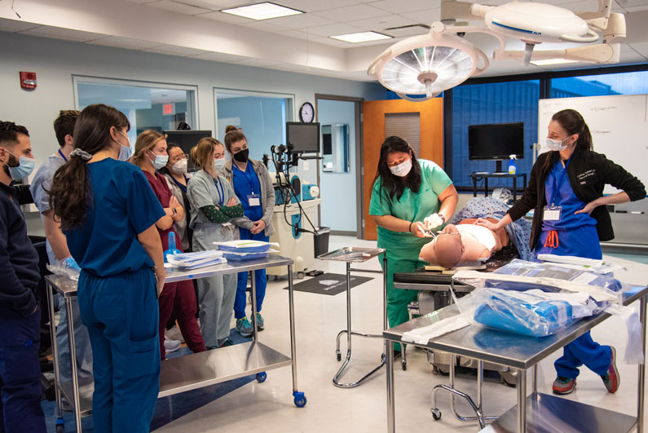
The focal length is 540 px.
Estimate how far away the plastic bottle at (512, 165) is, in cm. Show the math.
Edge pixels: (512, 154), (512, 174)
True span ≈ 26.3 cm
Apparent span = 174 - 154 = 20 px
Distance from the camera = focal length × true span / apparent span = 540 × 26.3 / 20 = 710.1 cm
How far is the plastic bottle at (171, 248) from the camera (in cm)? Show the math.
Edge pixels: (173, 231), (165, 262)
True span ≈ 18.1 cm
Apparent span = √((173 - 165)² + (262 - 231)²) = 32 px
Distance from the camera = focal length × true span / apparent span = 540 × 18.1 / 32 = 305.4 cm
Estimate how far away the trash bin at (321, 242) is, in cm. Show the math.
Edge pixels: (320, 226), (317, 257)
True span ≈ 37.6 cm
Apparent span = √((320 - 317)² + (257 - 226)²) = 31 px
Distance from the camera = focal length × true span / apparent span = 540 × 37.6 / 31 = 655.0 cm
